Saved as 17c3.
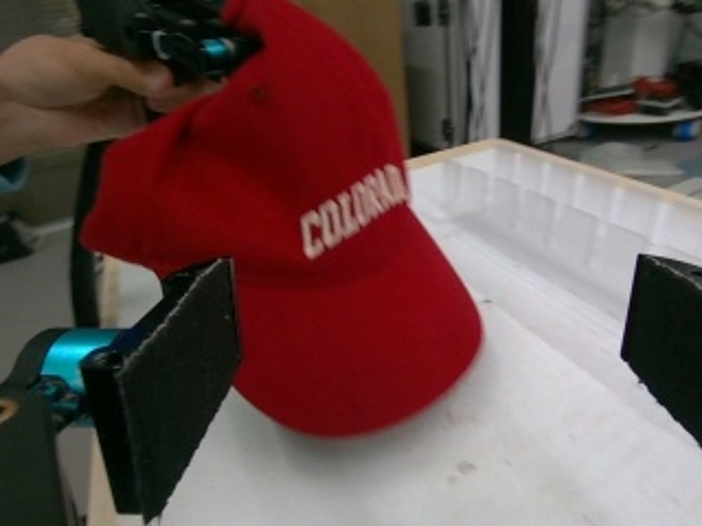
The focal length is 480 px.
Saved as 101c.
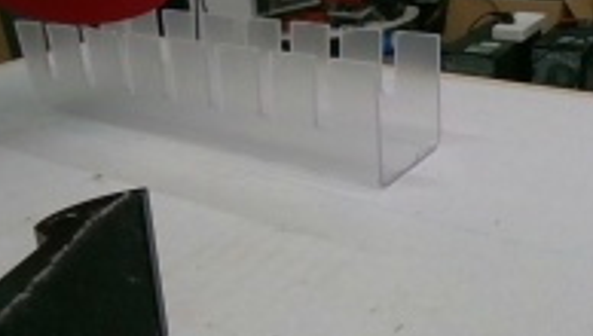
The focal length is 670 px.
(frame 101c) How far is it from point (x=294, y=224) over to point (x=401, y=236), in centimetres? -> Approximately 5.3 cm.
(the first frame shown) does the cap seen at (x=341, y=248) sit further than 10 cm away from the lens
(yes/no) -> Yes.
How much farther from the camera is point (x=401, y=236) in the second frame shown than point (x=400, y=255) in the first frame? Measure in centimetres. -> 4.3 cm.
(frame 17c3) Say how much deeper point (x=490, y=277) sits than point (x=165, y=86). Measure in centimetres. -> Approximately 11.2 cm.
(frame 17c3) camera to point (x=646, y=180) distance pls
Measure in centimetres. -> Approximately 207.2 cm.
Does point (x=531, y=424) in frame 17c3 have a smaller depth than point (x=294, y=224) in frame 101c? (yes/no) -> Yes.
